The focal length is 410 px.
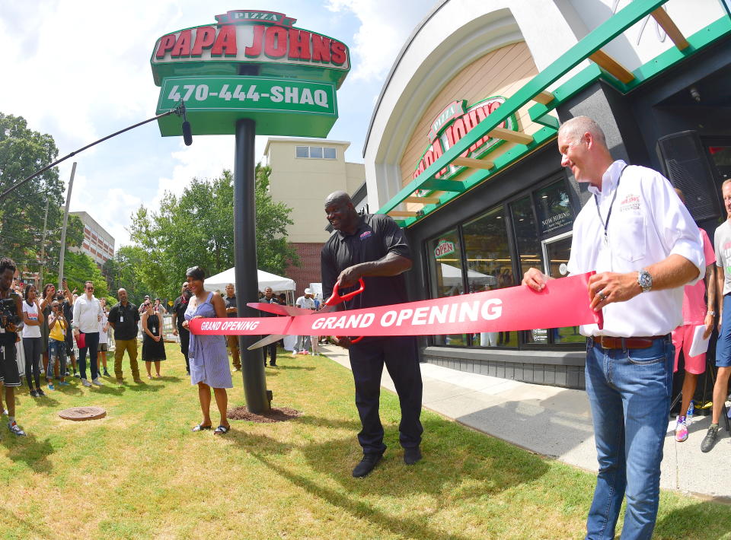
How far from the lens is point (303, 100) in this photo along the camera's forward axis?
19.9 feet

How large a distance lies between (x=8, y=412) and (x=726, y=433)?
7.26m

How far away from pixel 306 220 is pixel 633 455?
33.1m

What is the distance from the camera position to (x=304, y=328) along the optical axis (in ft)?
9.87

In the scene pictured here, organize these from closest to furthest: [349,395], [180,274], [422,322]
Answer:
[422,322]
[349,395]
[180,274]

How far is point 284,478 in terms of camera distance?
339cm

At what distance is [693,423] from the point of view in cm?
376

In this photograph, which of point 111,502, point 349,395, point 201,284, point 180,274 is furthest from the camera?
point 180,274

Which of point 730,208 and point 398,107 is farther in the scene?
point 398,107

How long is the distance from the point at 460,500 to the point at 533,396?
125 inches

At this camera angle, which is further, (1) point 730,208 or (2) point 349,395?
(2) point 349,395

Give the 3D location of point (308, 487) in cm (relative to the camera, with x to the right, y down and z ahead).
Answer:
(-45, 171, 319)

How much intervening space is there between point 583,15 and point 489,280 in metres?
4.39

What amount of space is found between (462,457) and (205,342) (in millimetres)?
3100

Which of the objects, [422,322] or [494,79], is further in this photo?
[494,79]

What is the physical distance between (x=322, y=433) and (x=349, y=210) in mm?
2579

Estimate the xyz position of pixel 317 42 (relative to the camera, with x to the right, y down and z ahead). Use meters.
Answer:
(-0.76, -3.58, 6.39)

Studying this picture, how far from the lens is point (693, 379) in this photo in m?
3.52

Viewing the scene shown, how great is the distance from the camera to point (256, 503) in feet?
9.76

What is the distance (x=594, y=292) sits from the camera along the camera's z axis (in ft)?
5.04

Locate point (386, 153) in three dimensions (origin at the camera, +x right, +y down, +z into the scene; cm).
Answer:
(56, -313, 1088)

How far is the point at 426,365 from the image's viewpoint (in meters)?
9.38

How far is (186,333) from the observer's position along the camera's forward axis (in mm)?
8797
